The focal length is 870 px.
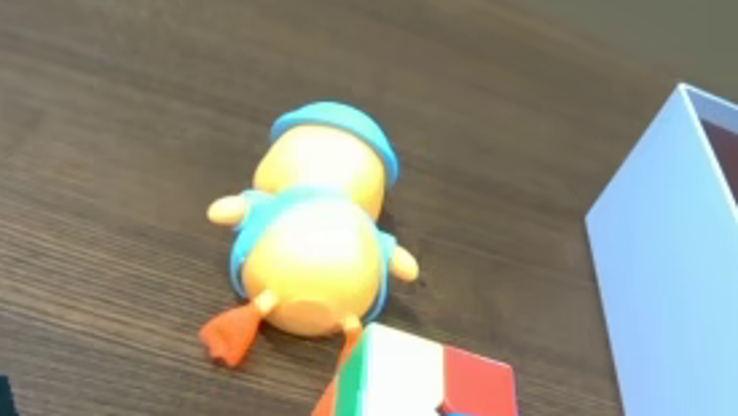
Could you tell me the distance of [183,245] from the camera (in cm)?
33.2

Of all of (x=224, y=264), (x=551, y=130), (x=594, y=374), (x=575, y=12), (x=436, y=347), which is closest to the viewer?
(x=436, y=347)

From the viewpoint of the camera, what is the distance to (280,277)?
0.297 metres

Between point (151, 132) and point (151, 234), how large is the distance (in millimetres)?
59

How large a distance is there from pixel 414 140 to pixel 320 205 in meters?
0.146

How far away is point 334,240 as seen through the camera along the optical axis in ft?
0.983

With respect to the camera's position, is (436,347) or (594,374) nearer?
(436,347)

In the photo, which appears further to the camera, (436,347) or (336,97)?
(336,97)

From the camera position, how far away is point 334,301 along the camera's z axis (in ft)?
0.984

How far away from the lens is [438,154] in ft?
1.444

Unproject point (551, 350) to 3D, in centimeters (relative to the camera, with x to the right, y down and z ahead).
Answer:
(7.6, 5.8, 36.4)

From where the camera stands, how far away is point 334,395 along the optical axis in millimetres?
276

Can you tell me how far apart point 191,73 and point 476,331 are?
0.178m

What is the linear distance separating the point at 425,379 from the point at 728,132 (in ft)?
0.743

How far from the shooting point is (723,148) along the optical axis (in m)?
0.408

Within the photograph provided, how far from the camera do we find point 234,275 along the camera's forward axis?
31.1 centimetres

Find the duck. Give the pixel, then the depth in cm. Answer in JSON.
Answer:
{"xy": [309, 229], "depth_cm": 30.0}

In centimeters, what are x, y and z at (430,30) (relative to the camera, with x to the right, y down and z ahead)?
(3.9, -11.1, 53.9)
